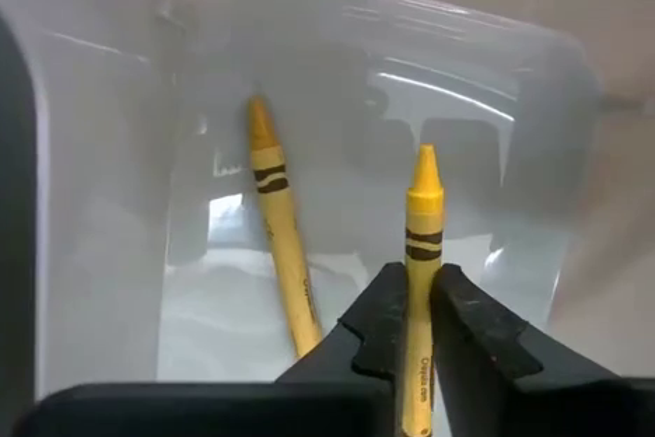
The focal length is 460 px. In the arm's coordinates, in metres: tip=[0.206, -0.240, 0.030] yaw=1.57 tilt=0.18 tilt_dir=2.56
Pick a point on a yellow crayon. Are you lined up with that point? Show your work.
Yellow crayon: at (419, 279)
Where the gripper would land: (410, 255)
Error right in the image ≈ -0.005 m
Error up in the image ≈ 0.007 m (measured parallel to the ground, though from here the point appears below the landing spot)
Image right, in the arm's axes = (cos(yaw), sin(yaw)) = (cos(1.57), sin(1.57)) = (0.001, 1.000)
Image up, in the arm's axes = (-sin(yaw), cos(yaw)) = (-1.000, 0.001)
Move = error right * image right + error up * image up = -0.005 * (0.001, 1.000) + 0.007 * (-1.000, 0.001) = (-0.007, -0.005) m
Goal = tip + move = (0.206, -0.240) + (-0.007, -0.005) = (0.199, -0.245) m
Distance to move = sqrt((-0.007)^2 + (-0.005)^2) = 0.009 m
Lined up (within 0.02 m)? 0.009 < 0.02, so yes
